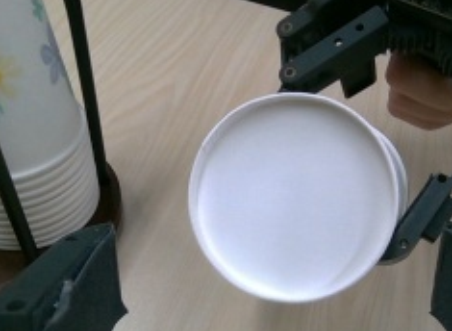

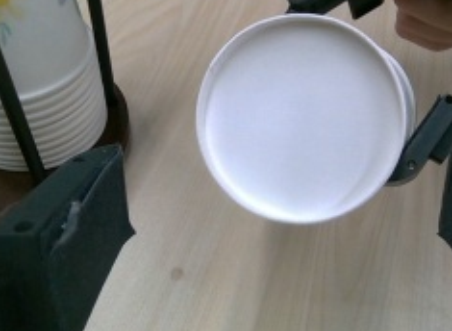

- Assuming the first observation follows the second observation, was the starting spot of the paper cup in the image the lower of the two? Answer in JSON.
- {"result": "no"}
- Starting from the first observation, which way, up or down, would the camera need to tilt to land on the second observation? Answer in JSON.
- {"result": "down"}
